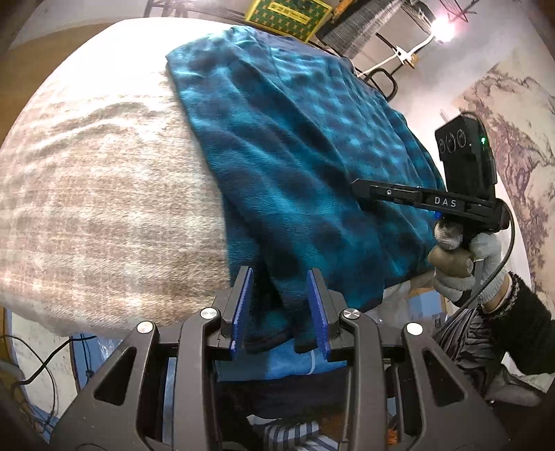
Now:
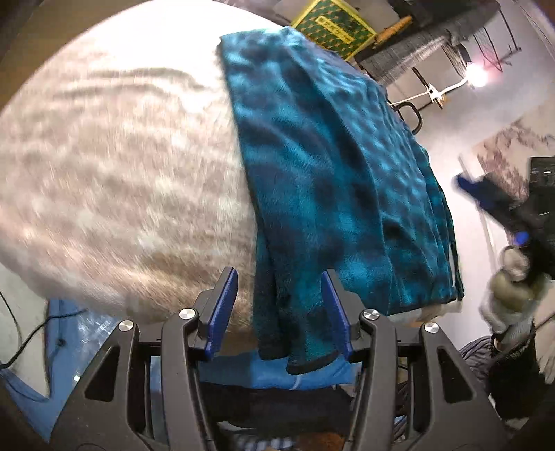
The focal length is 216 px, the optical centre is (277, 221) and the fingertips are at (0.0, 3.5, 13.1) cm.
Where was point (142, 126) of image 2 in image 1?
[108, 167]
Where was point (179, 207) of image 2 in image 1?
[153, 233]
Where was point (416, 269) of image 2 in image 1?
[403, 240]
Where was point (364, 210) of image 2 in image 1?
[338, 193]
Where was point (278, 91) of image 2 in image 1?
[230, 95]
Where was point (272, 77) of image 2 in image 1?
[222, 82]
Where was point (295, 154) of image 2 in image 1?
[256, 155]
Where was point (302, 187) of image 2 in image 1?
[272, 185]
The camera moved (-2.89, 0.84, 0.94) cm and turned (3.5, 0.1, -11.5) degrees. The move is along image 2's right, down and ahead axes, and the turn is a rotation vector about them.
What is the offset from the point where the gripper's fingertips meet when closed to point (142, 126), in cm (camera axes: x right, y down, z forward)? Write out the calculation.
In image 1: (108, 167)
Lens distortion: too large to triangulate
Depth ~ 13.0 cm
Right of the camera ~ -10.4 cm
Down from the camera ~ -7.3 cm
Offset = (right, down, depth) - fingertips = (-10.4, -7.3, 13.0) - (0.0, 3.5, 13.1) = (-10.4, -10.8, -0.1) cm
Is that point where the fingertips would close? no
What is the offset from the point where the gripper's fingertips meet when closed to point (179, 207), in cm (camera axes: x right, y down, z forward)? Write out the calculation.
In image 1: (153, 233)
Lens distortion: too large to triangulate
Depth ~ 13.2 cm
Right of the camera ~ -6.5 cm
Down from the camera ~ -1.0 cm
Offset = (right, down, depth) - fingertips = (-6.5, -1.0, 13.2) - (0.0, 3.5, 13.1) = (-6.5, -4.5, 0.1) cm
Is that point where the fingertips would close? no
